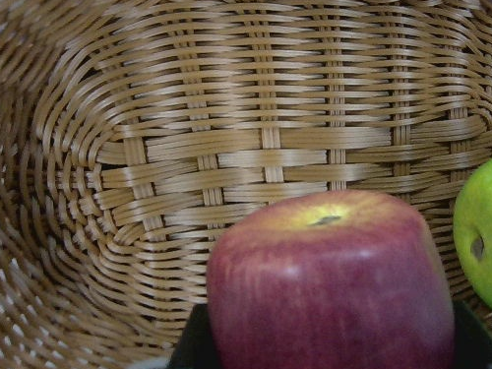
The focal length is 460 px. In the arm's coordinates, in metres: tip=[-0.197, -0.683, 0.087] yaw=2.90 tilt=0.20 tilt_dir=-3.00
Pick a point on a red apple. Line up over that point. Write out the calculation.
Red apple: pixel (331, 304)
Where the gripper would land: (326, 320)
Offset right in the picture ≈ -0.008 m
Offset up in the picture ≈ 0.019 m
Picture right, in the arm's axes = (cos(yaw), sin(yaw)) = (cos(2.90), sin(2.90)) = (-0.971, 0.239)
Picture up, in the arm's axes = (-sin(yaw), cos(yaw)) = (-0.239, -0.971)
Move = offset right · picture right + offset up · picture up = -0.008 · (-0.971, 0.239) + 0.019 · (-0.239, -0.971) = (0.003, -0.020) m
Target = tip + move = (-0.197, -0.683) + (0.003, -0.020) = (-0.194, -0.703) m
Length of the move = √(0.003² + (-0.020)²) = 0.02022 m
Lined up before moving (within 0.02 m)? 0.02022 ≥ 0.02, so no
